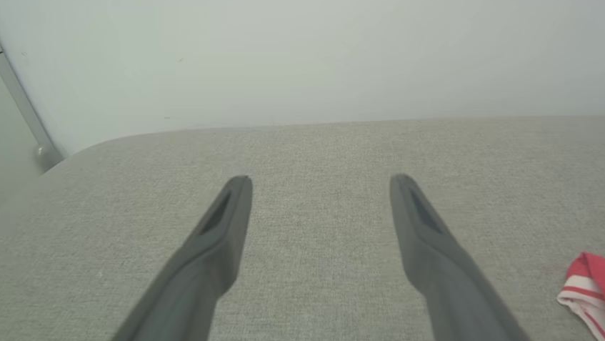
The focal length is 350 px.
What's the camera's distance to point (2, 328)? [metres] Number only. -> 0.242
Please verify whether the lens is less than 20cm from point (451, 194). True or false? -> False.
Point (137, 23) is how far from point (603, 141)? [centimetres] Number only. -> 70.6
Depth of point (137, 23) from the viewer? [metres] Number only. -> 0.623
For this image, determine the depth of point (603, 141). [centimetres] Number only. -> 33.1
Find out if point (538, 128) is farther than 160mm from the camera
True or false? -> True.
